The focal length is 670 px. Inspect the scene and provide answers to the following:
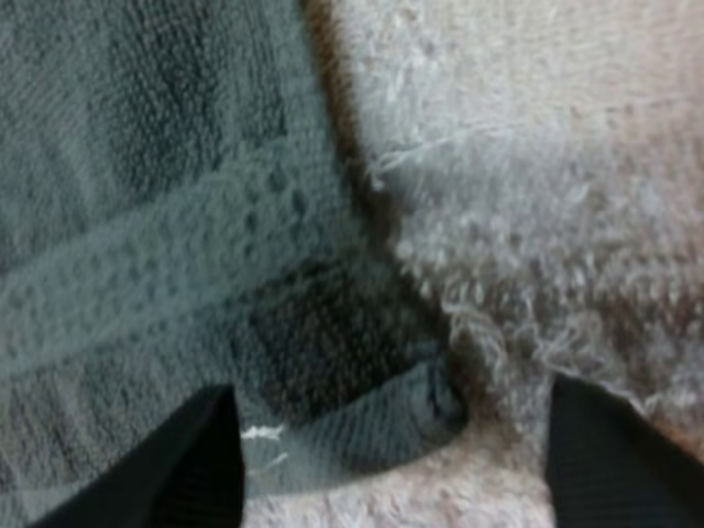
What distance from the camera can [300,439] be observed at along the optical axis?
14.4 centimetres

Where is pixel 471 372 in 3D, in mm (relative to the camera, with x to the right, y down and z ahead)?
(22, 19, 132)

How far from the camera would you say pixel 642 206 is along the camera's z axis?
0.11 meters

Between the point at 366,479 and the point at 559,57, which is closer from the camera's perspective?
the point at 559,57

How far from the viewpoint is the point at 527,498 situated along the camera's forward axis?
135mm

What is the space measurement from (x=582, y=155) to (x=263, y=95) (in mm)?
62

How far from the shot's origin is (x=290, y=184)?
0.442 ft

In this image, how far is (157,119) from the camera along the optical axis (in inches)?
5.69

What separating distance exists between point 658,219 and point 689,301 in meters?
0.01

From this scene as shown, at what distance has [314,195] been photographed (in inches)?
5.24

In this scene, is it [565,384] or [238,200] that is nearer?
[565,384]

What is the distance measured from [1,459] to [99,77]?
0.429 feet

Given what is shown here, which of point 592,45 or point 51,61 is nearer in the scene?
point 592,45

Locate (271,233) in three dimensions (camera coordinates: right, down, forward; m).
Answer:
(-0.018, -0.008, 0.138)

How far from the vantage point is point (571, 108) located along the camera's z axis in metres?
0.11

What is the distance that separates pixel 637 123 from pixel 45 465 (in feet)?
0.60

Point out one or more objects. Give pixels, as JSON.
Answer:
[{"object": "white thread", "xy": [264, 435]}]

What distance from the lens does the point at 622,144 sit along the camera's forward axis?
108mm
